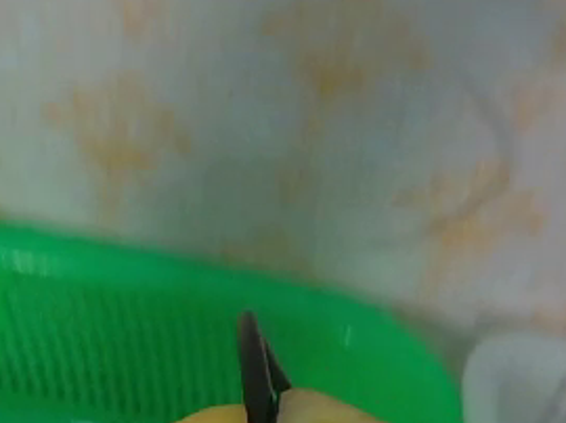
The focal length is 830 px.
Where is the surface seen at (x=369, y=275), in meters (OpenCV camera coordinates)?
(0.038, 0.027, 0.365)

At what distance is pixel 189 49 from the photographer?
0.289 meters

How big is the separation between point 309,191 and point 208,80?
65mm

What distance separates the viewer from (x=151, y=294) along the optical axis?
1.158 feet

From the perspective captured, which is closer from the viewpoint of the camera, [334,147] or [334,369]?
[334,147]

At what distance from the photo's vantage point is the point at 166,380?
38.3 cm

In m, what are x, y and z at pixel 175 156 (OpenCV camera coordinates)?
(-0.043, -0.022, 0.325)

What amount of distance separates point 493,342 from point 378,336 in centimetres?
5.0

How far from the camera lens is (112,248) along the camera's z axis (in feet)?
1.161

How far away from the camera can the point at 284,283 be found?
0.363 m

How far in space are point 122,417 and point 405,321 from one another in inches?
5.48

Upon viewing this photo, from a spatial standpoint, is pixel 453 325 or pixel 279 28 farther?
pixel 453 325

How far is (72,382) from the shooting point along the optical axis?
0.384m

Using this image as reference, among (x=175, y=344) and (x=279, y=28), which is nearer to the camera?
(x=279, y=28)

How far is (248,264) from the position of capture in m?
0.366

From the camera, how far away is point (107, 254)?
1.153 ft

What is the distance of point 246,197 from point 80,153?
0.226 feet

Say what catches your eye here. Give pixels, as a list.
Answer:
- thin black strand (256, 371)
